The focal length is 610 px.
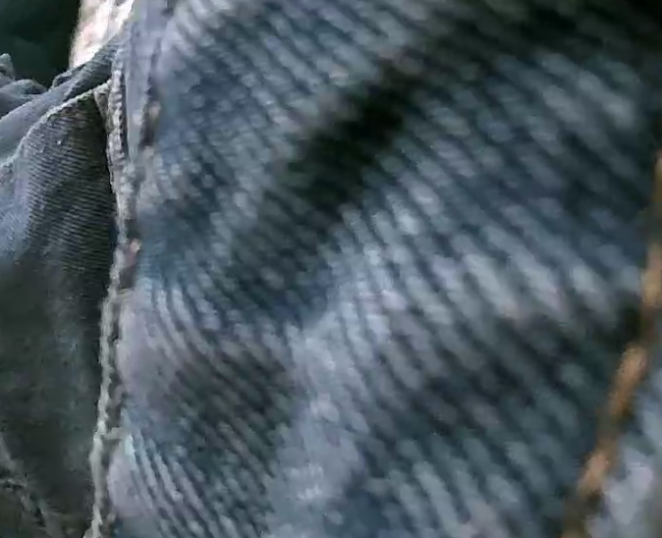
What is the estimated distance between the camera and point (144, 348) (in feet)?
0.213

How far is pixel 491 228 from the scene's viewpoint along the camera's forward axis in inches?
1.89

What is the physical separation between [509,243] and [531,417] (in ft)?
0.046

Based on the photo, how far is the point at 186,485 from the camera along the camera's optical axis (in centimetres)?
6.2

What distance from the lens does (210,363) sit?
0.061m

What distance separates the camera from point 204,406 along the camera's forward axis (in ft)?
0.204

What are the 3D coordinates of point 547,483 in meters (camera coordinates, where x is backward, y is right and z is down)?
(-0.045, 0.018, 0.017)

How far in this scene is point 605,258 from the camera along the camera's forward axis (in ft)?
0.146

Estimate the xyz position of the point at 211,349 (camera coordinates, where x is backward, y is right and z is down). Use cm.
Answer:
(-6.1, -1.2, 0.8)

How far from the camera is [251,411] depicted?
6.0 centimetres

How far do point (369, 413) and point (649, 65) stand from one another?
0.038 m

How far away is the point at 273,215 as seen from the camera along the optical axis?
5.7cm

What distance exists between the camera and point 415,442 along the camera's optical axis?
50 millimetres

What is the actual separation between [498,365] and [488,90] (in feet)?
0.073

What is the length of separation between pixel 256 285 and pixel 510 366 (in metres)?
0.026

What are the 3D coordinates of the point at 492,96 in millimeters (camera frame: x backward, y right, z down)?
(-48, 13, -14)

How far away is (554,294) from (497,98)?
0.016 meters
